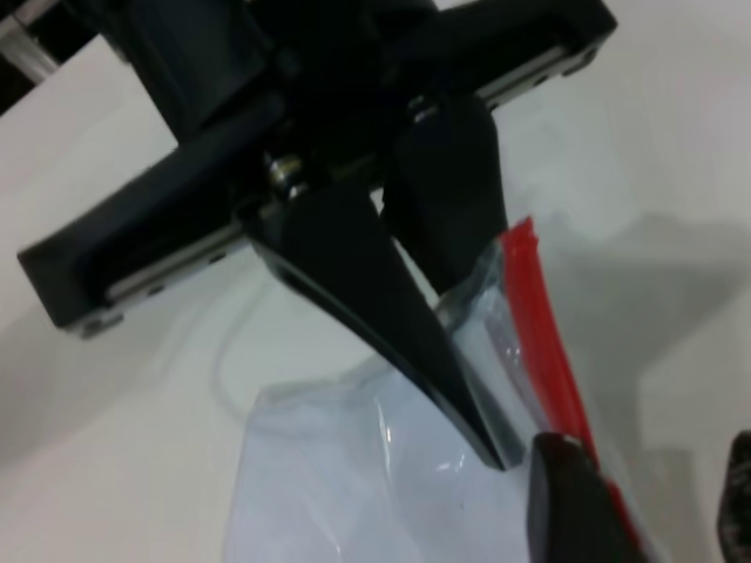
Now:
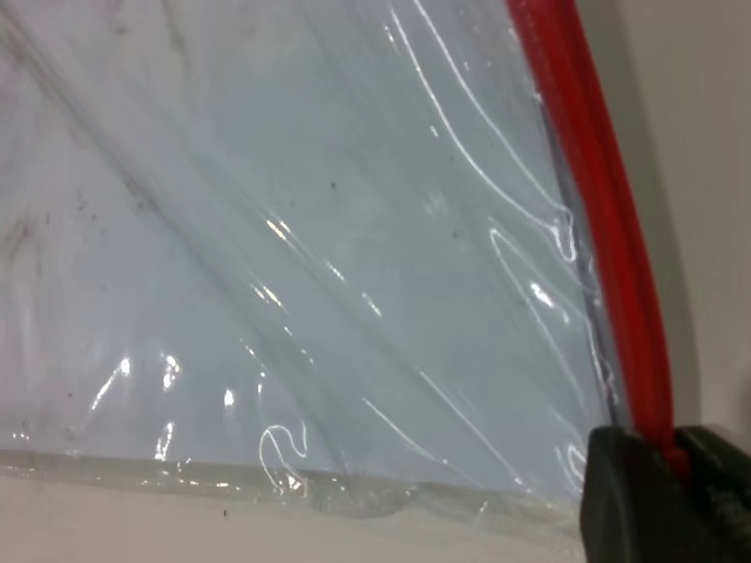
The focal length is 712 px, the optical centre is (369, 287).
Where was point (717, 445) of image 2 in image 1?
on the gripper
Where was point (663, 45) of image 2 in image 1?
out of view
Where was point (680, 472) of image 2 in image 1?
on the gripper
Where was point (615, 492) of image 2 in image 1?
on the gripper
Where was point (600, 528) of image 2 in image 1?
on the gripper
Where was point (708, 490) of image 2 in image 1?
on the gripper
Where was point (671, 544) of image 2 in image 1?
on the gripper
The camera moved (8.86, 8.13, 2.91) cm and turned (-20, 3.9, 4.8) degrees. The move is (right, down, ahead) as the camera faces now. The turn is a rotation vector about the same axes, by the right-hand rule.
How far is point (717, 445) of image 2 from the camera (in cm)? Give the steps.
Same point in image 1: it moves with the camera, so can't triangulate
Depth ≈ 11.8 cm
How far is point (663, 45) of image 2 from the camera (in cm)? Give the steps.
Same point in image 1: out of view, so can't triangulate
Depth ≈ 15.7 cm
